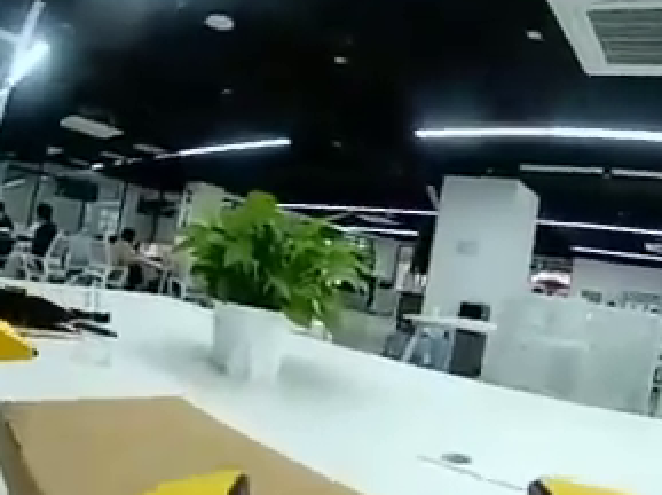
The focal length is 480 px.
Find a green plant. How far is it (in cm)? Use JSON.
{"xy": [259, 257], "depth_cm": 82.1}
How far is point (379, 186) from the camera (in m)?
5.43
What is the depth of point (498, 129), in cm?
405.3
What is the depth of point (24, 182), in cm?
481.0
